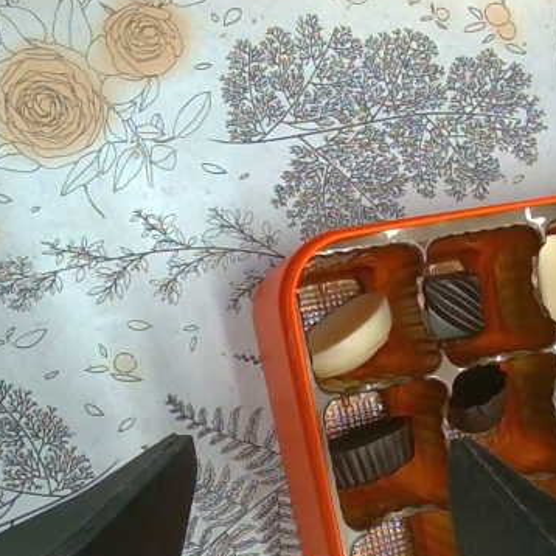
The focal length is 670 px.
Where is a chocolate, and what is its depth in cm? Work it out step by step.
Pixel: (370, 449)
Edge pixels: (365, 426), (382, 478)
Size in pixels = sqrt((382 - 365)**2 + (478 - 426)**2) = 55 px
Actual size ~ 1.9 cm
Depth = focal length * actual size / size in pixels = 670 * 1.9 / 55 = 23.1 cm
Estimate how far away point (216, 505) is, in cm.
24.1
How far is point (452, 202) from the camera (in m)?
0.27
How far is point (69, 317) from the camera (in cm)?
22.8
